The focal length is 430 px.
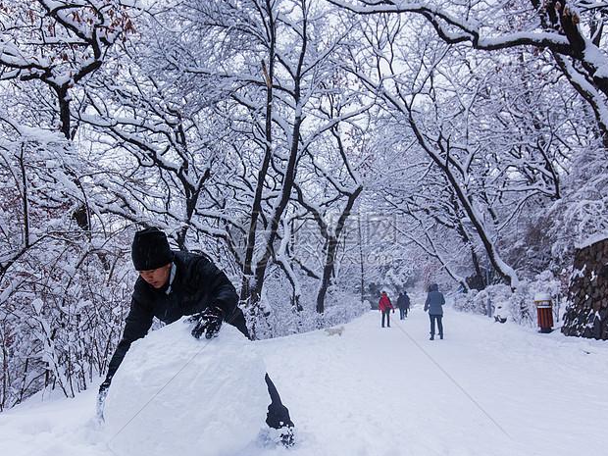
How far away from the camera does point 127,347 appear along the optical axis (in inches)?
133

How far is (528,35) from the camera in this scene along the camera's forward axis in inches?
328

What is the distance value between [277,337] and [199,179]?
212 inches

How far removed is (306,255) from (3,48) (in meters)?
21.4

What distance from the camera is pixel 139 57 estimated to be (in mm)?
11642

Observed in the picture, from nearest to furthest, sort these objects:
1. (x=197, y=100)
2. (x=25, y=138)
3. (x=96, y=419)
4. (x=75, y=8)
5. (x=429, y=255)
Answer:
(x=96, y=419)
(x=25, y=138)
(x=75, y=8)
(x=197, y=100)
(x=429, y=255)

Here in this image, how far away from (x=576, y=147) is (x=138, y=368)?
15684 millimetres

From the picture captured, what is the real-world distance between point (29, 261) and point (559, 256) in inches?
557

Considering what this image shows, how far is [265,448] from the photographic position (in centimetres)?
315

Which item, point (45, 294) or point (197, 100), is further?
point (197, 100)

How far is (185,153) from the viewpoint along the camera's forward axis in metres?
12.4

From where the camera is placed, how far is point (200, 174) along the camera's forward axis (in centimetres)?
1341

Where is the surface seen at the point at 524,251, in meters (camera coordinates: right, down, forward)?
(9.45, 1.02, 18.12)

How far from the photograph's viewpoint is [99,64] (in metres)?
8.34

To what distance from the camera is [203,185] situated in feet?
44.2

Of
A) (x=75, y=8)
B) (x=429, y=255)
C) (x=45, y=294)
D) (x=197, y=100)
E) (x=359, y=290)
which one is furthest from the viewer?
(x=359, y=290)

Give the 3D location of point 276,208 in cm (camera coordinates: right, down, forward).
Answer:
(-92, -65, 1433)

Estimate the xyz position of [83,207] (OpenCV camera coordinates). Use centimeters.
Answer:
(-281, -26, 553)

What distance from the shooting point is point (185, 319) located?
305 centimetres

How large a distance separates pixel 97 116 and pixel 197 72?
9.39ft

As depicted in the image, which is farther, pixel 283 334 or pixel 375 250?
pixel 375 250

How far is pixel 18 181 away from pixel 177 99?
8.26 metres

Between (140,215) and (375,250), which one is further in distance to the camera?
(375,250)
